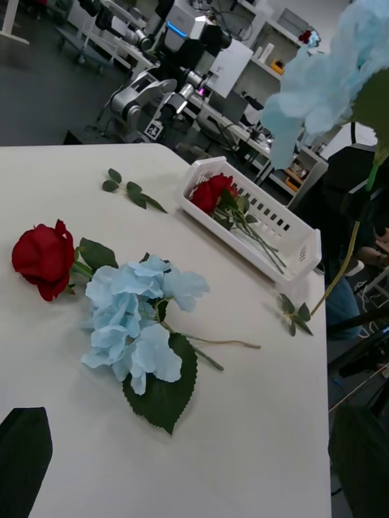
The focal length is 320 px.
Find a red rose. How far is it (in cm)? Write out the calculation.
Position in the image: (45, 256)
Opposite edges: (24, 232), (69, 277)
Size in pixels = sqrt((69 - 24)^2 + (277 - 232)^2) = 64 px
True size: about 7.1 cm
Depth = focal length * true size / size in pixels = 320 * 7.1 / 64 = 35.5 cm
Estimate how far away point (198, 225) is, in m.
0.782
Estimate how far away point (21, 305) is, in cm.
35.4
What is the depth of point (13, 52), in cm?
342.7
